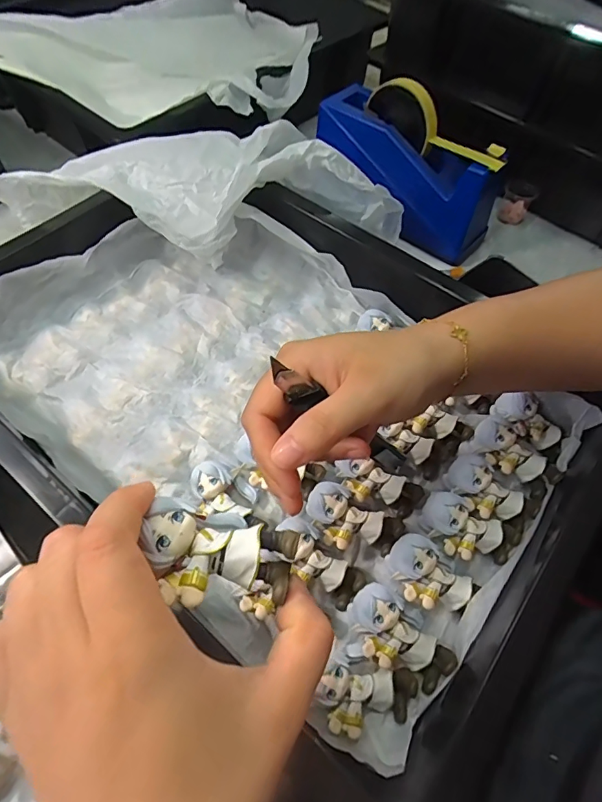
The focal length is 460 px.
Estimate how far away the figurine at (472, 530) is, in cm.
30.0
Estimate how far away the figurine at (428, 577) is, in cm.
28.4
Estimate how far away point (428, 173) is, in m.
0.455
